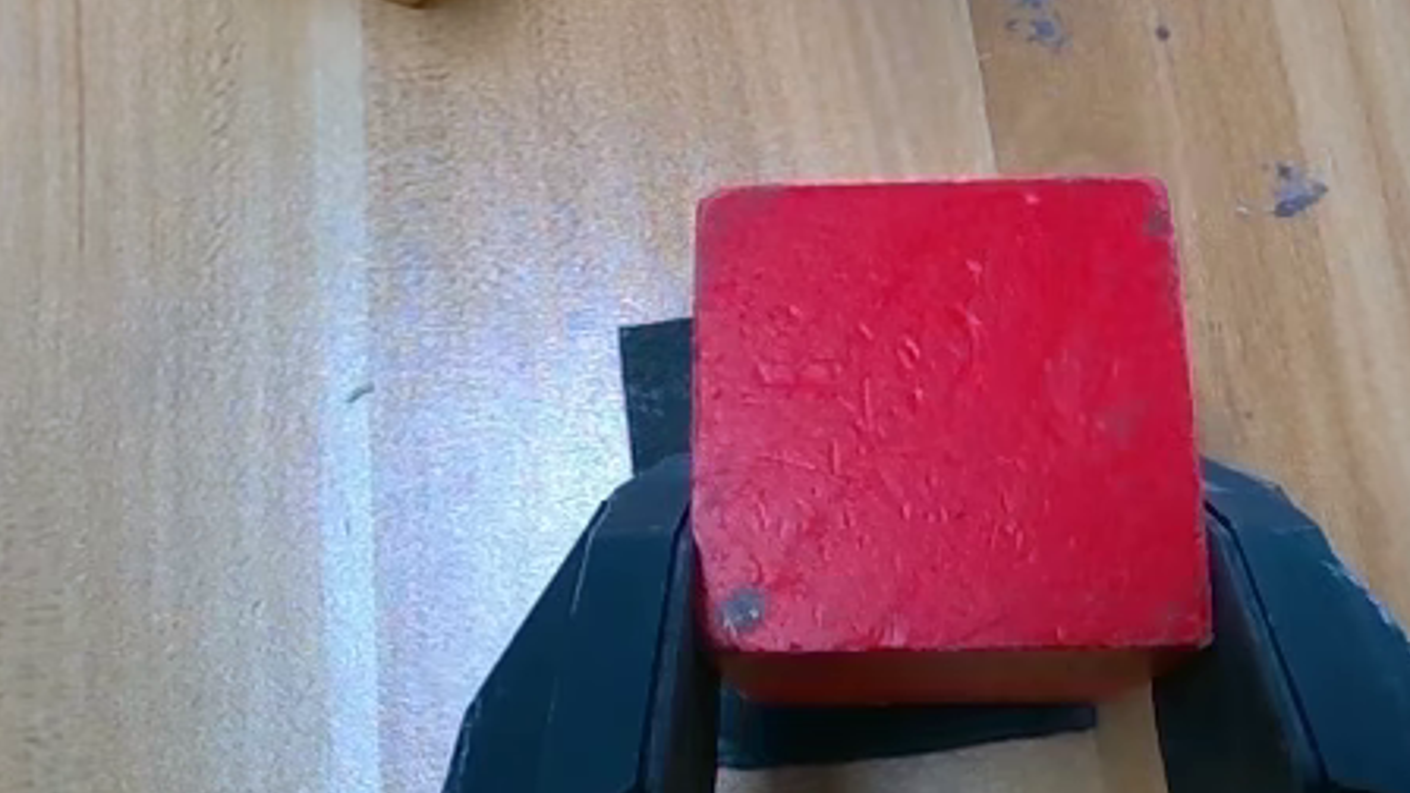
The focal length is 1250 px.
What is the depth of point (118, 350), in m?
0.15
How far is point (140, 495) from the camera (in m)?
0.15
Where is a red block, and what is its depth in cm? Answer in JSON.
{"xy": [945, 511], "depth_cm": 8.9}
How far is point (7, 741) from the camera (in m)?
0.14
